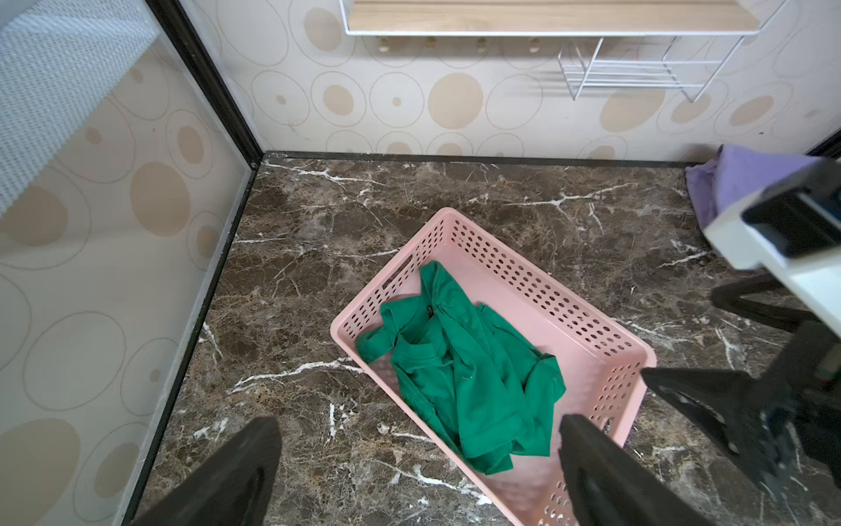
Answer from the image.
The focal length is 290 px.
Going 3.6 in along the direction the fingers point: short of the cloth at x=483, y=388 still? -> yes
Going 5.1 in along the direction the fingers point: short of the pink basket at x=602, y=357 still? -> yes
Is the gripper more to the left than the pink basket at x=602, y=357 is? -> yes
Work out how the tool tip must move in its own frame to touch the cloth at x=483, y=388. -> It's 3.3 in right, 8.2 in down and 7.9 in forward.
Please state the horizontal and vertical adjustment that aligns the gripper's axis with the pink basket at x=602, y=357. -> Move 10.7 in right and 8.7 in down.
